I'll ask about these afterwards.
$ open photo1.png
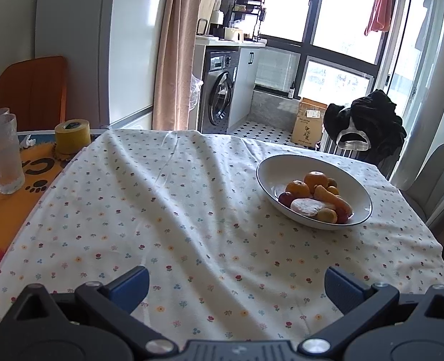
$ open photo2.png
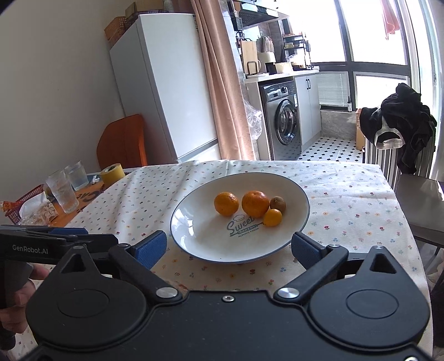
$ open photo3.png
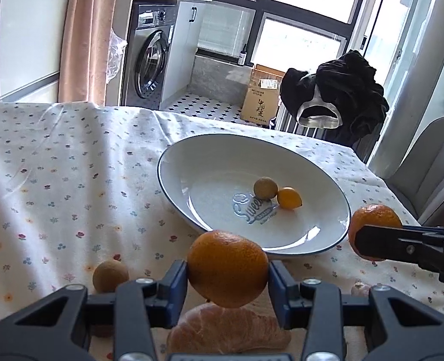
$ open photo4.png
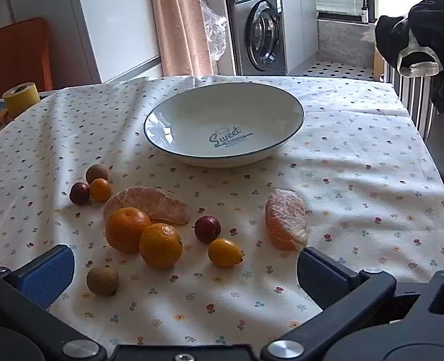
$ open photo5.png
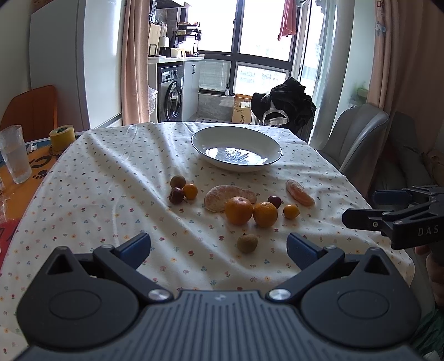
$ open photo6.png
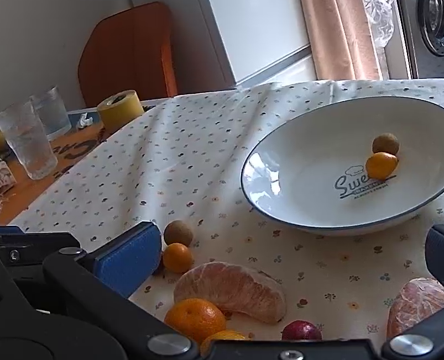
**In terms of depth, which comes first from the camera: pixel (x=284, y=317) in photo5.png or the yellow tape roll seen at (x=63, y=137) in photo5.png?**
Pixel (x=284, y=317) in photo5.png is closer.

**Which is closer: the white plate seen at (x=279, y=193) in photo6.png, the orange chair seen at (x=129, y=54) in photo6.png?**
The white plate is the nearer one.

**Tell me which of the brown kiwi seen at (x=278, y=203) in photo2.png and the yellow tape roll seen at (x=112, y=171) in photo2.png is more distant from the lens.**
Looks like the yellow tape roll.

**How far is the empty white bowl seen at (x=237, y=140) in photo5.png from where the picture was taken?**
Depth: 52.9 centimetres.

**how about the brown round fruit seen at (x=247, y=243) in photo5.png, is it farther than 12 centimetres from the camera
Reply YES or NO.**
YES.

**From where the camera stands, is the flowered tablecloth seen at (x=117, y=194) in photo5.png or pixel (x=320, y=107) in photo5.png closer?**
The flowered tablecloth seen at (x=117, y=194) in photo5.png is closer to the camera.

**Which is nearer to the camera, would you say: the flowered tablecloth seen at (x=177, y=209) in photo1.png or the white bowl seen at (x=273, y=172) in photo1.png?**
The flowered tablecloth is closest.

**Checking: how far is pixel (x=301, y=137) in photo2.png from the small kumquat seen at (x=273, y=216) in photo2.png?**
Just about 209.4 centimetres.

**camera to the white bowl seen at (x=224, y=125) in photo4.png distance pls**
Its depth is about 48.8 centimetres.

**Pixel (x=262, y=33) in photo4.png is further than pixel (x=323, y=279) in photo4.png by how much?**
About 185.3 centimetres further away.

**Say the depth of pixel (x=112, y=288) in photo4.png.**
Roughly 27.6 centimetres.

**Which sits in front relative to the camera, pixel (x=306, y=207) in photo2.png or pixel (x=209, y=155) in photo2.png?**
Closer: pixel (x=306, y=207) in photo2.png

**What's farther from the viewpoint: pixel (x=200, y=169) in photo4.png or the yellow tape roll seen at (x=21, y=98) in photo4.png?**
The yellow tape roll seen at (x=21, y=98) in photo4.png is further away.

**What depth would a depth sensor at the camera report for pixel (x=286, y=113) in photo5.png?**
Pixel (x=286, y=113) in photo5.png sits about 127.5 centimetres away.

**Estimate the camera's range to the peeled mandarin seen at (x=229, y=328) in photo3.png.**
Close to 20.4 centimetres.

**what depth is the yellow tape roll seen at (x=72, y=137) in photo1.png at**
I'd estimate 48.7 centimetres.

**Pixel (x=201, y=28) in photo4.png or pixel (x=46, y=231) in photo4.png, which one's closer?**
I'd say pixel (x=46, y=231) in photo4.png.

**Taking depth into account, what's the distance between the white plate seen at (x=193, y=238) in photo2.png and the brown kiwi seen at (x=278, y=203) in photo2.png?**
13.9 centimetres

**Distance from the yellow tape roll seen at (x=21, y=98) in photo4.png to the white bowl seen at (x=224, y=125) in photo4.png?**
46.7 centimetres or so.

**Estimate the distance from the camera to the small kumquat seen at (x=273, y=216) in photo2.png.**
Estimated at 29.2 centimetres.

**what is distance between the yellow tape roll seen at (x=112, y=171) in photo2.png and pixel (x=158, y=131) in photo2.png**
Roughly 58.7 centimetres.

